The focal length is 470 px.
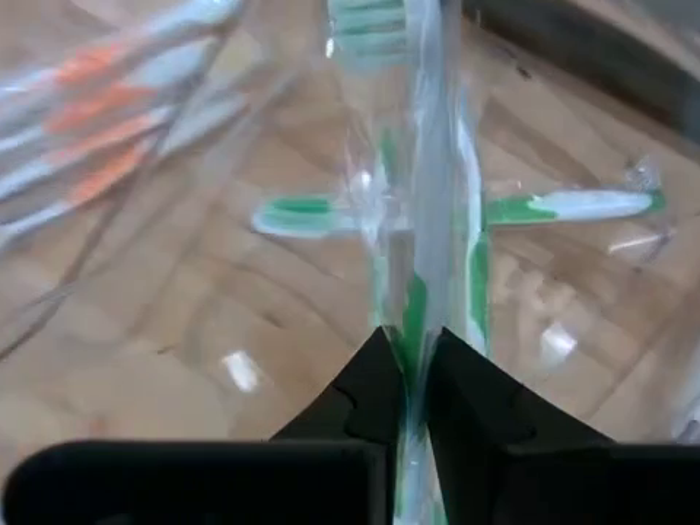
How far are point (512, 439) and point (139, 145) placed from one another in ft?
0.80

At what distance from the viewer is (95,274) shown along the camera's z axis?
0.26 metres

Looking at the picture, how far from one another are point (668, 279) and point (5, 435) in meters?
0.35

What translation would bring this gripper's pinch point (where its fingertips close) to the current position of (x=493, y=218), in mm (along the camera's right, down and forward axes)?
(55, -40, 119)

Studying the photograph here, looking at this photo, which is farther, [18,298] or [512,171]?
[18,298]

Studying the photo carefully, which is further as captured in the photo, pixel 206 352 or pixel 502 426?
pixel 206 352

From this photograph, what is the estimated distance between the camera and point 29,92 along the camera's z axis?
252 mm

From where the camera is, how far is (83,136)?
0.25 metres

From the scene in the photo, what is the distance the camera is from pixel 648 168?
0.21m

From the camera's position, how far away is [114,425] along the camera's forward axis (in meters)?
0.25

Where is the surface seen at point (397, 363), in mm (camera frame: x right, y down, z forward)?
(9, 18, 85)

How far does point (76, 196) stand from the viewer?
9.97 inches

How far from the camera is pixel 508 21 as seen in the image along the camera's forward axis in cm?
22.6

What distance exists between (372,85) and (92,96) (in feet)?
0.47

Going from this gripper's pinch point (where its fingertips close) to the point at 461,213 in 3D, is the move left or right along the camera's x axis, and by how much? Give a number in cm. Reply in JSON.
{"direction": "right", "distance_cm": 4.0}

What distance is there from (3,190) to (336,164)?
175 millimetres

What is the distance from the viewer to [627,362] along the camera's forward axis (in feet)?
0.71

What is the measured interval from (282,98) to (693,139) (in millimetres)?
199

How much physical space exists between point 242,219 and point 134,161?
0.207 ft

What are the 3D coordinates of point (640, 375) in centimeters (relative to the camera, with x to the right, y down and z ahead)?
(13.6, 5.3, 21.5)

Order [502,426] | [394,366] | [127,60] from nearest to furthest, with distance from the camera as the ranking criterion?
[502,426] < [394,366] < [127,60]

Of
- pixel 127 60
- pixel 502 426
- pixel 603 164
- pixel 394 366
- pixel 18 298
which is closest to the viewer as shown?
pixel 502 426

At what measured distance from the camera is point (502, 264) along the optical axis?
0.744 feet

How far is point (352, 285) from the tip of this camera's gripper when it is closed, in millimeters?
130

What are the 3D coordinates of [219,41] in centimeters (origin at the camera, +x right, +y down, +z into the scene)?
(-6.6, -11.1, 24.1)

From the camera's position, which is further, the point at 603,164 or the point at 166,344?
the point at 166,344

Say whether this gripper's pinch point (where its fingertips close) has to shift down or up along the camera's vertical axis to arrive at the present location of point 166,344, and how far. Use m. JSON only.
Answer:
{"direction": "down", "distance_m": 0.024}
